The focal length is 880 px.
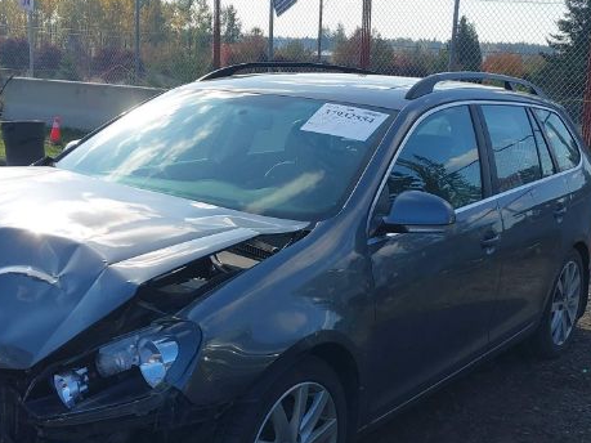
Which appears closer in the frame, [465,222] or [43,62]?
[465,222]

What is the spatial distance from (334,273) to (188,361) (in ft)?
2.83

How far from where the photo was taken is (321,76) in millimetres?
5265

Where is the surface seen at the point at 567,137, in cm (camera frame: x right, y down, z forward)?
(189, -58, 620)

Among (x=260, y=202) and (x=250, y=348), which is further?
(x=260, y=202)

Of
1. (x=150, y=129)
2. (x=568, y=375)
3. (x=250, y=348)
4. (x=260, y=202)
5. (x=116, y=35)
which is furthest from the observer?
(x=116, y=35)

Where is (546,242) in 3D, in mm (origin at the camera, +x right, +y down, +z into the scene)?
(1551, 132, 5452)

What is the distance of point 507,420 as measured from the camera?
498 cm

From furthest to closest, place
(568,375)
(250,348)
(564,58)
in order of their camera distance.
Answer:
(564,58) > (568,375) > (250,348)

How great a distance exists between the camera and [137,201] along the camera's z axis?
3.93 meters

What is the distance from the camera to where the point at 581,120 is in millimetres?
12435

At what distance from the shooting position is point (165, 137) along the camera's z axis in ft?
15.4

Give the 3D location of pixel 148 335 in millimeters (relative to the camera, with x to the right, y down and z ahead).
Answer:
(-509, 396, 3050)

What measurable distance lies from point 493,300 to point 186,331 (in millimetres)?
2350

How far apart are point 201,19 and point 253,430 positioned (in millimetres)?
15996

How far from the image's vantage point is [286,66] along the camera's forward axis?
5898mm

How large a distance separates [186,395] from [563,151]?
12.8 ft

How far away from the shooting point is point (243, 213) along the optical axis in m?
3.93

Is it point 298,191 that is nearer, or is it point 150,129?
point 298,191

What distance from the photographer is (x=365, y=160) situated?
4.13m

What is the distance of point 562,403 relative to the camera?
5.28 metres

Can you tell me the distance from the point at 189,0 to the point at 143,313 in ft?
51.2

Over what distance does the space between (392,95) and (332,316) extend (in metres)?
1.50
